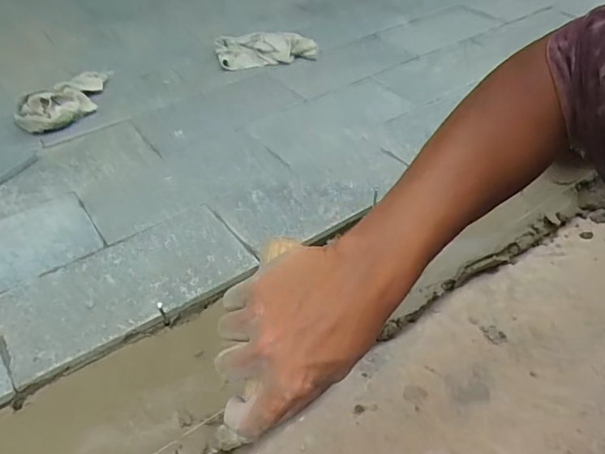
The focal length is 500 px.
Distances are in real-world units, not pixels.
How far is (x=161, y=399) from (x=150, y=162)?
41.7cm

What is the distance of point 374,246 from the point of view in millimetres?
336

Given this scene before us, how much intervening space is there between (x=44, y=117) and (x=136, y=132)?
169mm

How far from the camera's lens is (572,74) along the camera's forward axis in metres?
0.33

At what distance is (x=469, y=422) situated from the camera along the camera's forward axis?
54.3cm

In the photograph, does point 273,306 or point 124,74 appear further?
point 124,74

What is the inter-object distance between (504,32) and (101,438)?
1045 mm

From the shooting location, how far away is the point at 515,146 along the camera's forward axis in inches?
13.69

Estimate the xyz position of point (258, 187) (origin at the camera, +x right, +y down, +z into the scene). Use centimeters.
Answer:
(-6.7, -5.9, 74.8)

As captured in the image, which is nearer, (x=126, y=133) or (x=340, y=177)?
(x=340, y=177)

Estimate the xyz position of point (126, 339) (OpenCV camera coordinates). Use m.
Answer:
(-0.204, 0.130, 0.575)

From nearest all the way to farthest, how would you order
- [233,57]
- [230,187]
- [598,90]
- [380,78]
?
1. [598,90]
2. [230,187]
3. [380,78]
4. [233,57]

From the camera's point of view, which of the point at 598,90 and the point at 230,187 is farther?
the point at 230,187

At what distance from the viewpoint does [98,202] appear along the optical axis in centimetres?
73.5

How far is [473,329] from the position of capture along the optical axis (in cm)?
62.6

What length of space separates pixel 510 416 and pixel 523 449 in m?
0.04

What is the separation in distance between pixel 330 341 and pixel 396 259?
0.07 metres

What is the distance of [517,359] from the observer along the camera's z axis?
23.44 inches

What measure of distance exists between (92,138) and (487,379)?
0.72 m

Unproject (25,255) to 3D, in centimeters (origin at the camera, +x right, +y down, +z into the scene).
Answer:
(-36.9, 3.8, 66.2)

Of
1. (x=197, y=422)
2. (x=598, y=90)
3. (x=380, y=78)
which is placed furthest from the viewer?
(x=380, y=78)

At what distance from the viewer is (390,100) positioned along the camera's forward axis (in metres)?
0.90

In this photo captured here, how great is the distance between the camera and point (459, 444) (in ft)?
1.72
